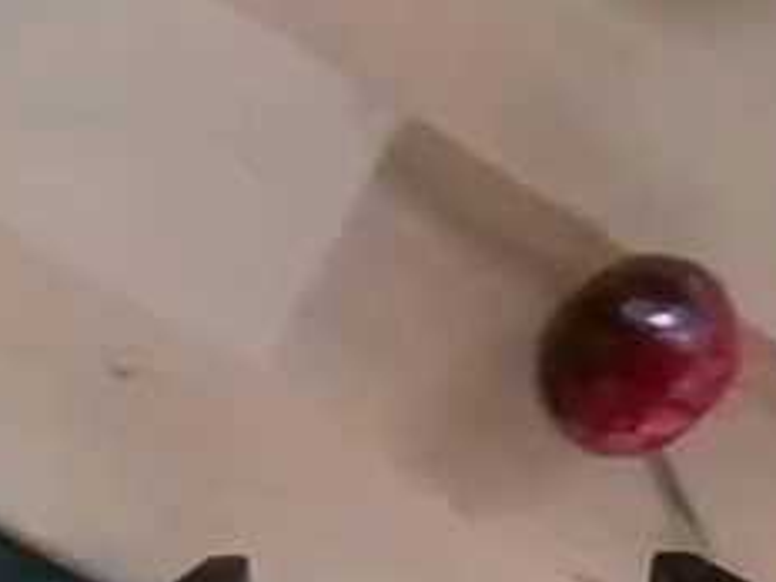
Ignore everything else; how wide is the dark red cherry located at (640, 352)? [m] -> 0.024
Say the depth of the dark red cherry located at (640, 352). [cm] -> 11.8
